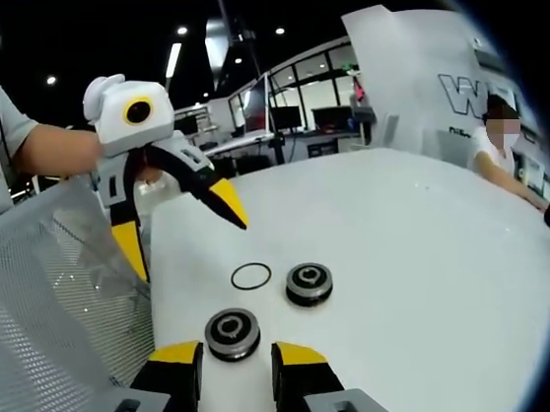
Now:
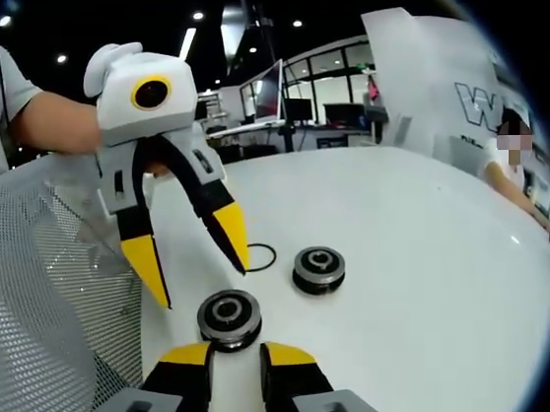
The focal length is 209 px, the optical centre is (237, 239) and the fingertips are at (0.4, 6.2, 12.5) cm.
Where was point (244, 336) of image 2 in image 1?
[246, 348]
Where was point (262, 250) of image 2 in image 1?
[258, 269]
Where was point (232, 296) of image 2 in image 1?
[233, 314]
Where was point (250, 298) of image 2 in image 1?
[249, 314]
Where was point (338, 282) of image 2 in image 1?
[327, 294]
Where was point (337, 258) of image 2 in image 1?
[325, 272]
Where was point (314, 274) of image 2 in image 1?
[305, 289]
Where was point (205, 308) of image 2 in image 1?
[211, 325]
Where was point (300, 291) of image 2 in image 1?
[293, 304]
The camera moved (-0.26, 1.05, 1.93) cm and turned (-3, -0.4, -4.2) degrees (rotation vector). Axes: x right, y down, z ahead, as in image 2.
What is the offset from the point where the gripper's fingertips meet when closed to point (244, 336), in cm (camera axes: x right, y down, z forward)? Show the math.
In image 1: (246, 348)
Lens distortion: too large to triangulate
Depth by eye ≈ 11.7 cm
Right of the camera ≈ 0.4 cm
Down from the camera ≈ 5.9 cm
Offset = (right, down, depth) - fingertips = (0.4, 5.9, 11.7) - (0.4, 6.2, 12.5) = (0.0, -0.3, -0.8) cm
Between the fingers? yes
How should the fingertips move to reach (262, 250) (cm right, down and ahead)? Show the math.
In image 1: (258, 269)
Lens distortion: small
Without the rotation = (258, 269) rotated by (3, 0.4, 4.2) degrees = (257, 259)
Parallax in y = 259 - 250 = 9 px, too small to triangulate
Depth by eye ≈ 20.7 cm
Right of the camera = (x - centre x) * depth / focal length = (262 - 237) * 20.7 / 209 = 2.5 cm
Down from the camera = (y - centre y) * depth / focal length = (250 - 239) * 20.7 / 209 = 1.1 cm
Offset = (right, down, depth) - fingertips = (2.5, 1.1, 20.7) - (0.4, 6.2, 12.5) = (2.1, -5.1, 8.2) cm
Between the fingers? no
